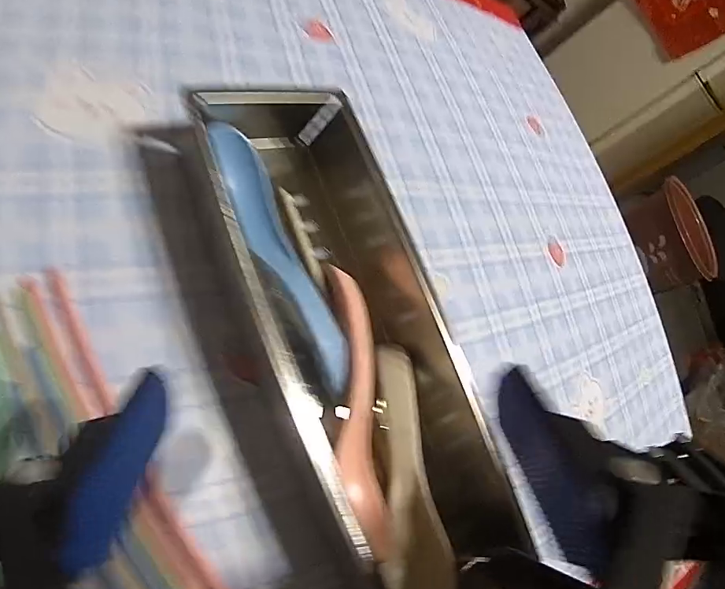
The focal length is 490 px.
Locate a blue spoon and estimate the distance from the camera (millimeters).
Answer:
[271,231], 228 millimeters

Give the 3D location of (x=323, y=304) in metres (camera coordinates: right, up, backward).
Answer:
(-0.018, -0.005, -0.227)

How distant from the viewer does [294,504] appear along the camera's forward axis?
0.674ft

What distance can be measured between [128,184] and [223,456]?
0.133m

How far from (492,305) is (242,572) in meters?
0.234

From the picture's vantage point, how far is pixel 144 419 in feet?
0.320

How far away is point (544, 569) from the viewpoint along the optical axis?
137 millimetres

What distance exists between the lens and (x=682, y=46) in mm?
1267

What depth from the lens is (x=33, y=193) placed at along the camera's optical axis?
0.584ft

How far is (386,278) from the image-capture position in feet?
0.843

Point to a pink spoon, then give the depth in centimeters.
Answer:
(362, 373), 22.5 centimeters

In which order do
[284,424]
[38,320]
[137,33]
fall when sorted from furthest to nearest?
[137,33]
[284,424]
[38,320]

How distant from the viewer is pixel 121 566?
0.153 meters

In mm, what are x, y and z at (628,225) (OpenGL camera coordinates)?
(628, 148, -1012)

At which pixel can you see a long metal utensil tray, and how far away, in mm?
(437, 329), 238 mm

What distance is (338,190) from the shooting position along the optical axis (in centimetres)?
26.8

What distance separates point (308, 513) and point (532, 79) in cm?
54.0

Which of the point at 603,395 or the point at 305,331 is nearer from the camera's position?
the point at 305,331

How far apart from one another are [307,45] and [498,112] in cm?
21.5

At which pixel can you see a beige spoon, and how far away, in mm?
[409,476], 222 mm

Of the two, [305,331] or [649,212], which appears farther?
[649,212]
